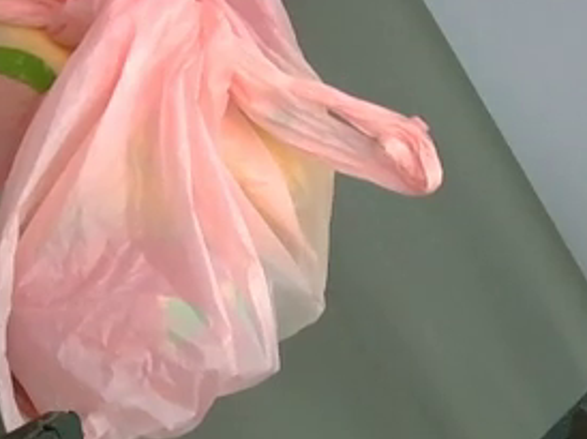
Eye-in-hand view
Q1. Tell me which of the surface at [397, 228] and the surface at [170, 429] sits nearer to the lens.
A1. the surface at [170, 429]

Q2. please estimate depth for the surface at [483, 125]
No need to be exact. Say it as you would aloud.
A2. eighty-four centimetres

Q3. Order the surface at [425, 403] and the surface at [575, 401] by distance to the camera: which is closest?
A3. the surface at [425, 403]

